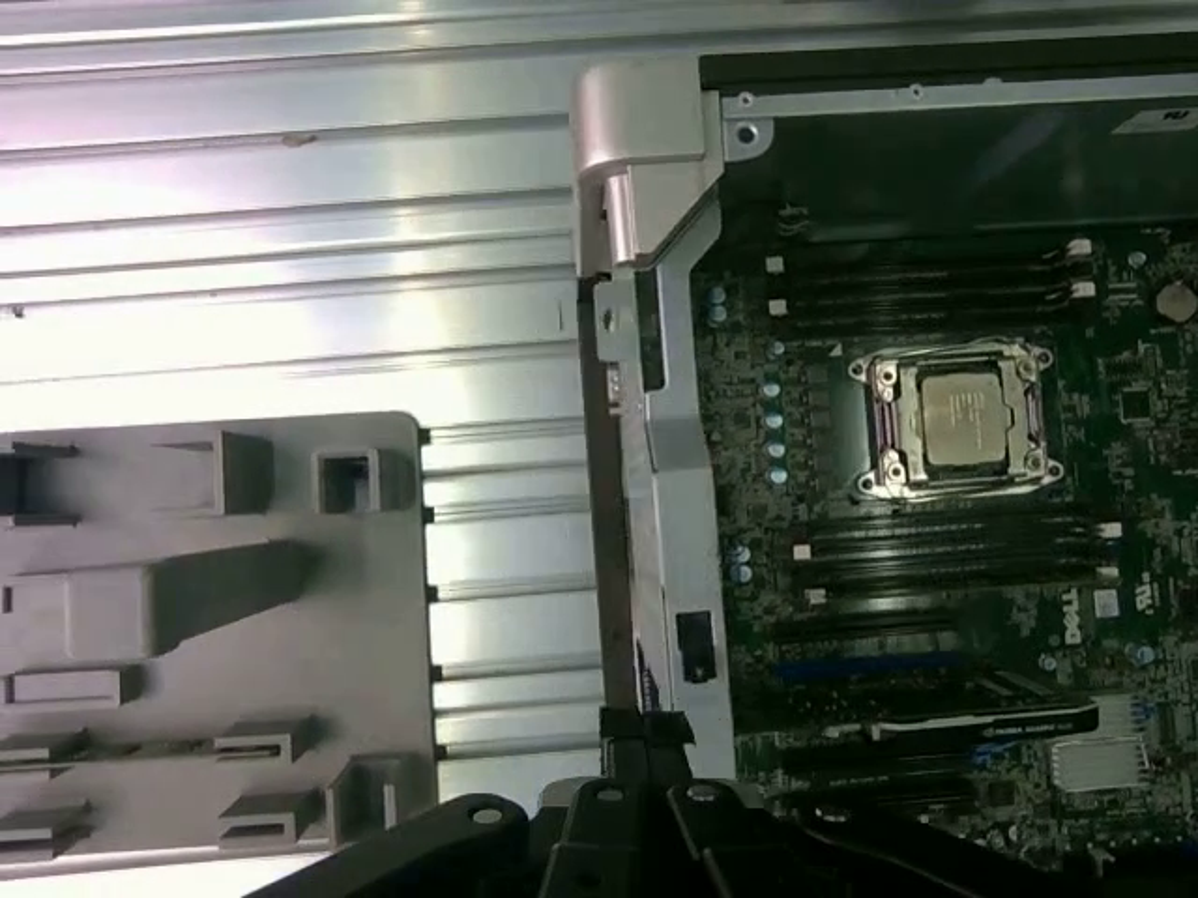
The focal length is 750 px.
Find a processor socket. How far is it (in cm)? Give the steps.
Location: (955, 410)
Edges: (871, 426), (1040, 414)
Size in pixels = sqrt((1040 - 871)^2 + (426 - 414)^2) = 169 px
True size: about 8.4 cm
Distance = focal length * true size / size in pixels = 750 * 8.4 / 169 = 37.3 cm
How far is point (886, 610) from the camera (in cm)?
35.7
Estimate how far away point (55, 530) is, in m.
0.362
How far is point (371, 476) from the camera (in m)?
0.330
